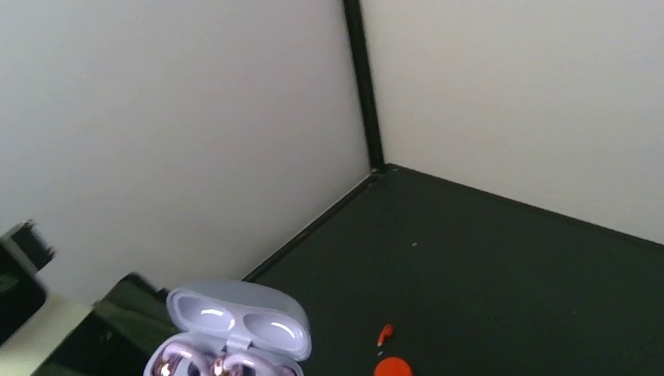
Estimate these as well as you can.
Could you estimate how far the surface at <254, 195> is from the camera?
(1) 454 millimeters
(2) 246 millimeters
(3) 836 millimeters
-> 3
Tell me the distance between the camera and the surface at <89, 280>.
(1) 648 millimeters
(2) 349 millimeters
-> 1
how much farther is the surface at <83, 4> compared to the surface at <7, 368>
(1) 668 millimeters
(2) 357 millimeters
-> 2
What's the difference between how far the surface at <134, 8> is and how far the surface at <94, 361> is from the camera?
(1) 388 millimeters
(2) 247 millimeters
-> 1
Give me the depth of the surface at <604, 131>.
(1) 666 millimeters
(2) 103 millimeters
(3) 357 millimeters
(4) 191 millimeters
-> 1
